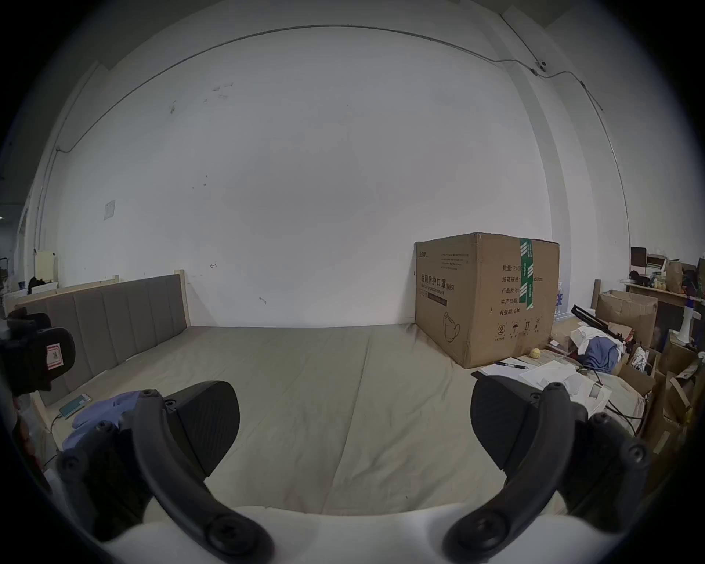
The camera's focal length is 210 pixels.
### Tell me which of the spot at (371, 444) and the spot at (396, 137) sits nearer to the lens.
The spot at (371, 444)

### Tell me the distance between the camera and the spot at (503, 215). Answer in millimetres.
1189mm

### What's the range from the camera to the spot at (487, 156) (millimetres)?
1126mm

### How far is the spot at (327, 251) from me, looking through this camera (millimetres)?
1167mm

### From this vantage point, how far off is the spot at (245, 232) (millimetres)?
1118mm

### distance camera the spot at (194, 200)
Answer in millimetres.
1059mm

